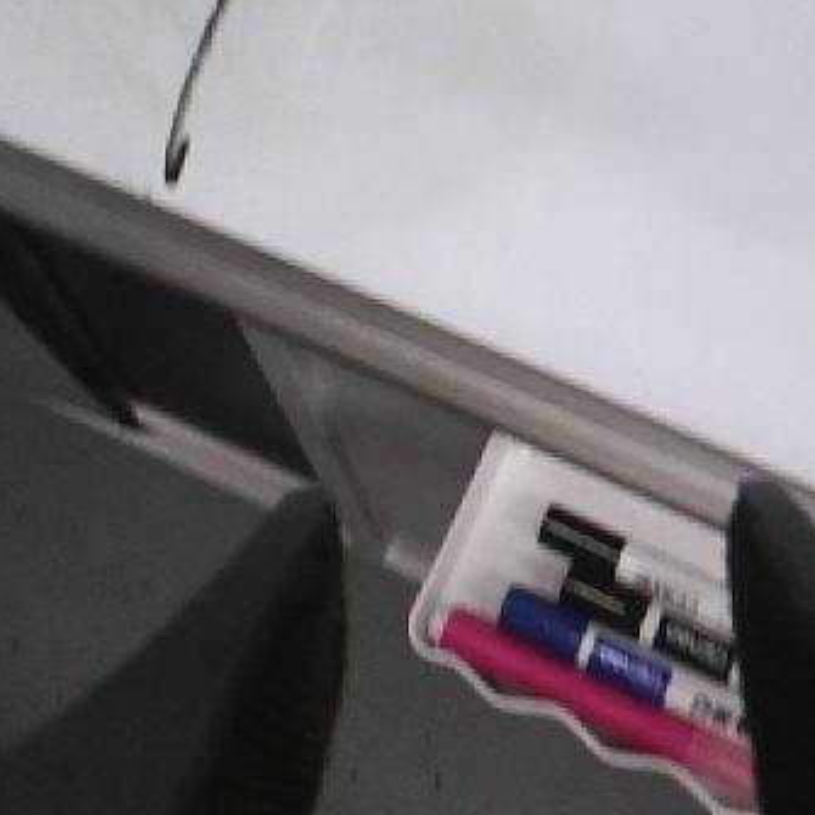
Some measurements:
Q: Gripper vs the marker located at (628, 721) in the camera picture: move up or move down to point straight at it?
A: Down.
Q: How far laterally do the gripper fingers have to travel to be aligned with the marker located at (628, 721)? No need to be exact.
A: Right 3 cm.
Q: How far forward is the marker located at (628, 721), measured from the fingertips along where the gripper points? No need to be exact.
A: 22 cm.
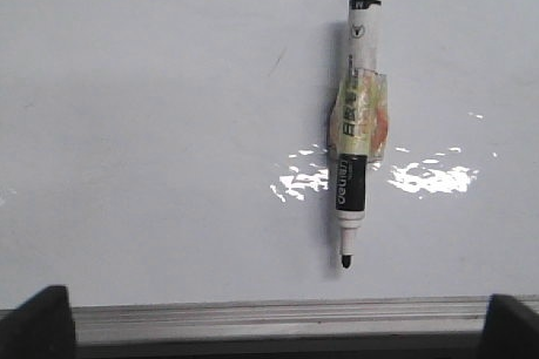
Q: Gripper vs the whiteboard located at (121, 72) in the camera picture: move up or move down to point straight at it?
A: Up.
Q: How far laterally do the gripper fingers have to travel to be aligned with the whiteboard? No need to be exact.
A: Left 8 cm.
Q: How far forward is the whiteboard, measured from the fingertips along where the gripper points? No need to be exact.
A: 19 cm.
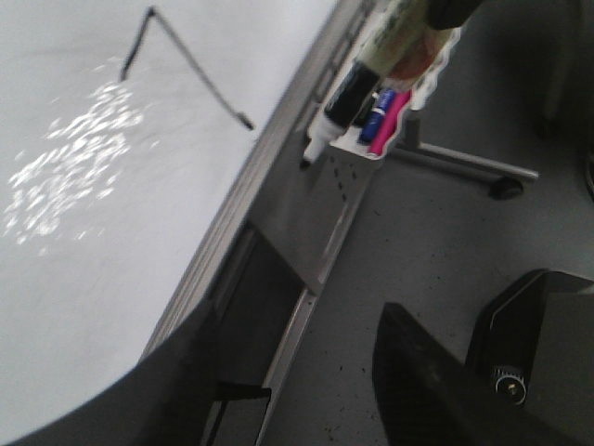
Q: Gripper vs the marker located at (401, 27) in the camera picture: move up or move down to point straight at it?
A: Up.
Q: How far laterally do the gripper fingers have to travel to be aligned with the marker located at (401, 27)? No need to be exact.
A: Right 4 cm.
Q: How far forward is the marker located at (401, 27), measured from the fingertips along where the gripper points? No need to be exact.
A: 10 cm.
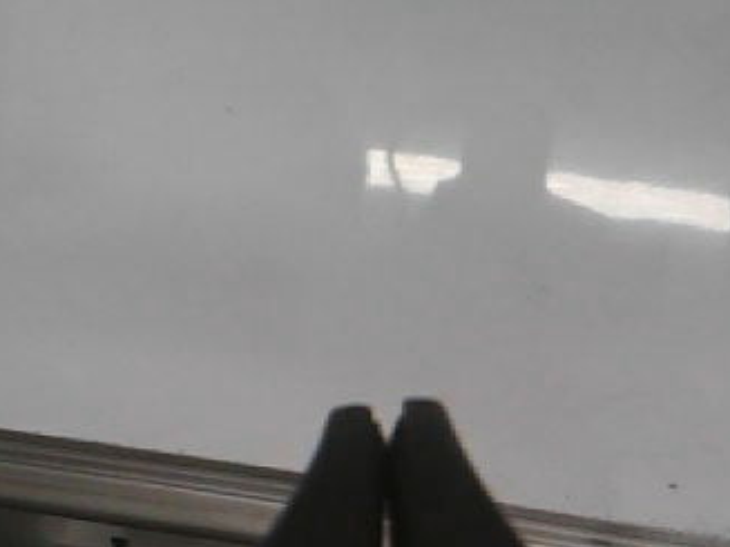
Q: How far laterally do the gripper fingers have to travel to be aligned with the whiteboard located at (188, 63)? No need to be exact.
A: Left 5 cm.
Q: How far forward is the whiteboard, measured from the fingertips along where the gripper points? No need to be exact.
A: 17 cm.
